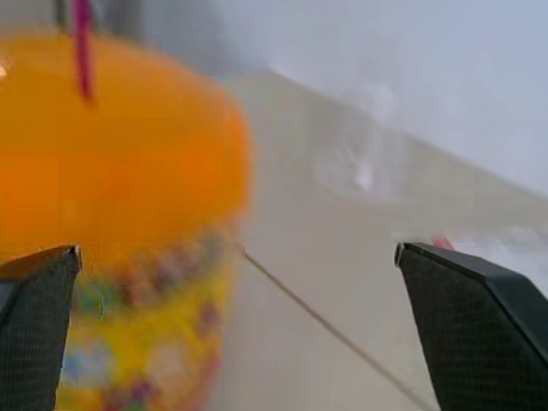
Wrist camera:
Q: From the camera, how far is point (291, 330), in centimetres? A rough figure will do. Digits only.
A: 33
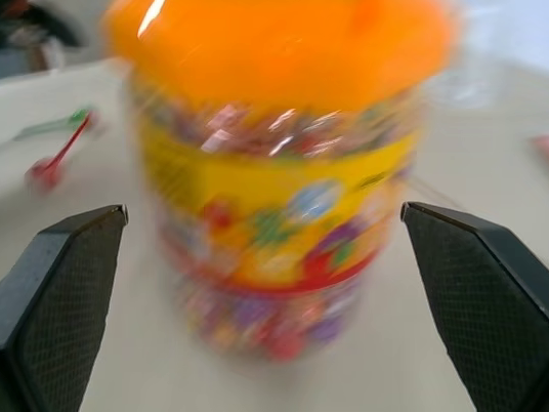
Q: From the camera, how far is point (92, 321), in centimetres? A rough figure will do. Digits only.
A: 8
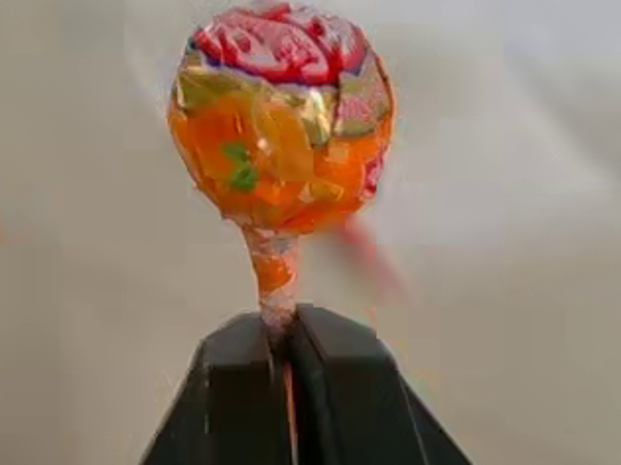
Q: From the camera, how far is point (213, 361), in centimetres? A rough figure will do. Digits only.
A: 8
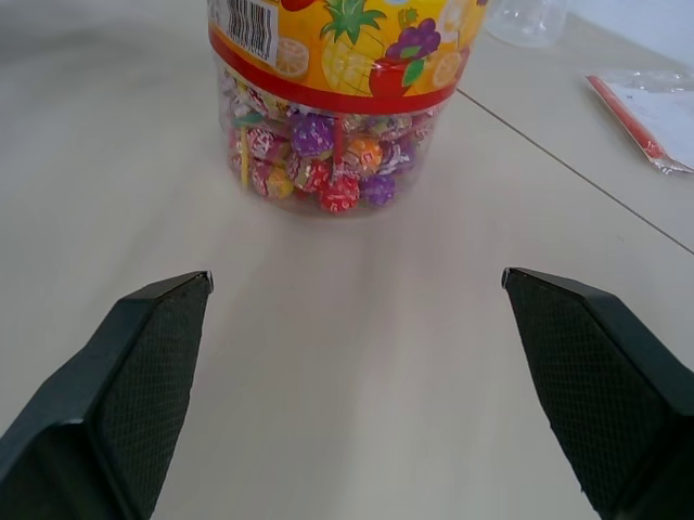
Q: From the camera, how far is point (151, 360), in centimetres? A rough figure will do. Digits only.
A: 7
